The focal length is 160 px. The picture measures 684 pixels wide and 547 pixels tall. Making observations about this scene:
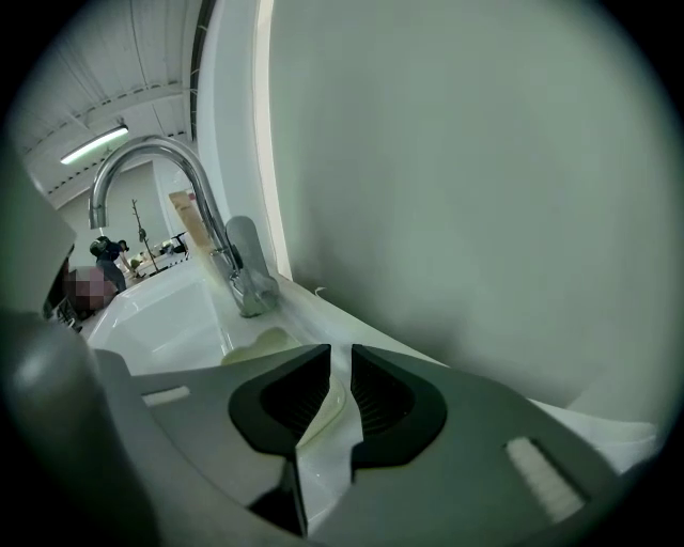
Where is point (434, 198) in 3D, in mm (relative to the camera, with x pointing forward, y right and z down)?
(174, 111, -86)

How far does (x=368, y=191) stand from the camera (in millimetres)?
235

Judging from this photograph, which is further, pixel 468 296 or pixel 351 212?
pixel 351 212

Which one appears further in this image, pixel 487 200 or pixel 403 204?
pixel 403 204

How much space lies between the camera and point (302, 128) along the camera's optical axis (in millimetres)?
268

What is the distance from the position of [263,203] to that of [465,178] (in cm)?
46.5

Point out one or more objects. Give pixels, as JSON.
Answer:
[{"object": "soap dish", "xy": [335, 405]}, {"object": "tap", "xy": [230, 262]}]

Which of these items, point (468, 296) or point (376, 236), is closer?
point (468, 296)

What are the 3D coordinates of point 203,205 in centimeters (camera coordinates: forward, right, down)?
(14.7, -16.4, -7.4)

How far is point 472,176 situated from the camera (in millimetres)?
133

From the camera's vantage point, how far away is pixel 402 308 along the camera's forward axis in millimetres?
273

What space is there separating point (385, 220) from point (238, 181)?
1.300ft

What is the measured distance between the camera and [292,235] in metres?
0.447

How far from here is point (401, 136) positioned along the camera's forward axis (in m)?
0.165

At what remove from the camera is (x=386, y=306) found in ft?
0.983

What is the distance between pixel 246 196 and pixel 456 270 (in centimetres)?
49.8

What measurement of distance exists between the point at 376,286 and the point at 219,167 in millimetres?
480

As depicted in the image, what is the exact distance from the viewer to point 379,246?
261 mm
